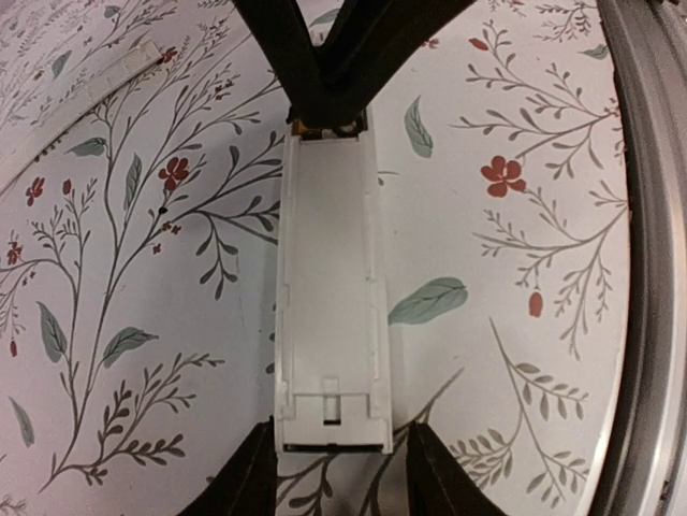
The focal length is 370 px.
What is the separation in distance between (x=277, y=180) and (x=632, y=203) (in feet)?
0.48

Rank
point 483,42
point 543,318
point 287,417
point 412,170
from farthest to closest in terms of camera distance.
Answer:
point 483,42, point 412,170, point 543,318, point 287,417

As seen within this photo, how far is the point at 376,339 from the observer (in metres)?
0.09

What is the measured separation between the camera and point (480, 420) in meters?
0.10

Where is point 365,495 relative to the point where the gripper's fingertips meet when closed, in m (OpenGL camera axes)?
(0.007, -0.021, -0.001)

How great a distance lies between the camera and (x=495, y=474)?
0.09 meters

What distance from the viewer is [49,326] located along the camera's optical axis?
0.397 feet

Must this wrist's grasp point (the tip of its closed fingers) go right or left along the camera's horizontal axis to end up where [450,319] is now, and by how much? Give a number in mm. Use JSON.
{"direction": "right", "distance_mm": 34}

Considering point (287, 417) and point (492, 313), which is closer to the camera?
point (287, 417)

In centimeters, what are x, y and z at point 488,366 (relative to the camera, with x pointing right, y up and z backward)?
(4.6, -3.5, -10.5)

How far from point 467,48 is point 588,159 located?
78mm

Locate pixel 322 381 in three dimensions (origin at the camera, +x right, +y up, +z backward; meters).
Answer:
(-0.004, -0.031, -0.085)

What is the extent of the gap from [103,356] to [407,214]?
4.91 inches

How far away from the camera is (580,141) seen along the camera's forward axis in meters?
0.13

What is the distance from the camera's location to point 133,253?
5.07 inches

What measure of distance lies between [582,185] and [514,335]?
6.9 centimetres

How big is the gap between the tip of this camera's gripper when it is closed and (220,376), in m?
0.04

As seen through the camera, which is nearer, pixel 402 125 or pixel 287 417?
pixel 287 417

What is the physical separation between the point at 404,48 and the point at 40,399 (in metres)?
0.18

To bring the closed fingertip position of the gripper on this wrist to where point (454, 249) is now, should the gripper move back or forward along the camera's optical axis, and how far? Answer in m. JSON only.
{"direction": "forward", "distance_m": 0.025}

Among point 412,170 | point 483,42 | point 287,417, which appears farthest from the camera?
point 483,42

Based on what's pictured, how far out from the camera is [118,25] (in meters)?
0.20

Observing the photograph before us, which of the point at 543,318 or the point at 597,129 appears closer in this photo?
the point at 543,318

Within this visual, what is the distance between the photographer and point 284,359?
0.09 meters

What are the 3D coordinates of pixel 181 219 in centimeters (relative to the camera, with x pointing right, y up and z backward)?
(-6.1, 1.3, -13.1)

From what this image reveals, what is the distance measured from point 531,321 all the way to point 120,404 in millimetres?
146

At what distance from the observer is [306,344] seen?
89 mm
